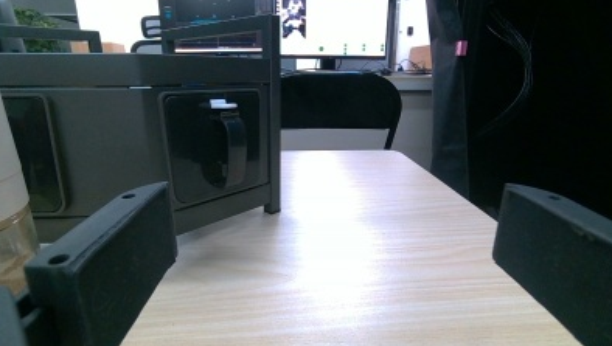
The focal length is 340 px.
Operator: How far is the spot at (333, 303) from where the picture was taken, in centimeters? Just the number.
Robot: 20.7
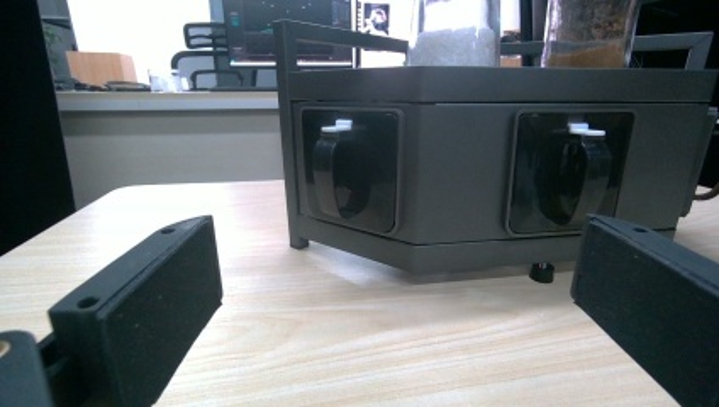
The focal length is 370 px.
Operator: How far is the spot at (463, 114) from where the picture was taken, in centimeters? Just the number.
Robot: 14.9
